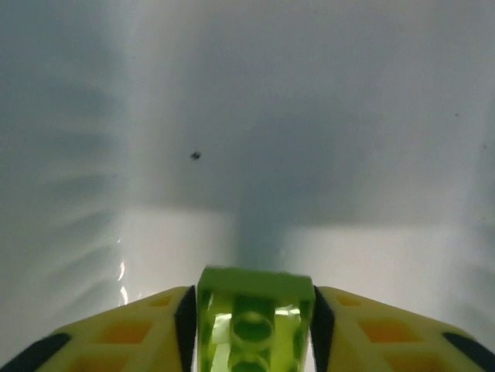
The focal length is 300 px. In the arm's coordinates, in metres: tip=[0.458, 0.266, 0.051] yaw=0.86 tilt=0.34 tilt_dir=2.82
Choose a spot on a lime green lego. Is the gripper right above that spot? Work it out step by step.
Lime green lego: pixel (255, 314)
Going straight down, the gripper lands at: (253, 301)
Offset right in the image ≈ 0.002 m
Offset up in the image ≈ 0.002 m
Image right, in the arm's axes = (cos(yaw), sin(yaw)) = (cos(0.86), sin(0.86)) = (0.652, 0.758)
Image up, in the arm's axes = (-sin(yaw), cos(yaw)) = (-0.758, 0.652)
Move = offset right · image right + offset up · image up = 0.002 · (0.652, 0.758) + 0.002 · (-0.758, 0.652) = (0.000, 0.003) m
Goal = tip + move = (0.458, 0.266) + (0.000, 0.003) = (0.458, 0.269) m
Length of the move = √(0.000² + 0.003²) = 0.003 m
Lined up (within 0.02 m)? 0.003 < 0.02, so yes
